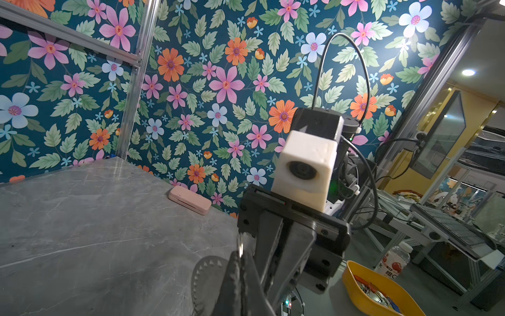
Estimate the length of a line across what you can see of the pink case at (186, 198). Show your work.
Physical size ≈ 16.5 cm
Edge pixels: (170, 190), (209, 209)
Size in pixels = √((209 − 170)² + (209 − 190)²) = 43 px
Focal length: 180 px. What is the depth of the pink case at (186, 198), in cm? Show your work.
Distance from the camera = focal length × physical size / size in pixels = 180 × 16.5 / 43 = 69.1 cm
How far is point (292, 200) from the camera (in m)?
0.17
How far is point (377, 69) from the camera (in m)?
0.60
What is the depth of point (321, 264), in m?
0.16
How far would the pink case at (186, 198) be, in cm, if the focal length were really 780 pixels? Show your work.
Distance from the camera = focal length × physical size / size in pixels = 780 × 16.5 / 43 = 299.3 cm
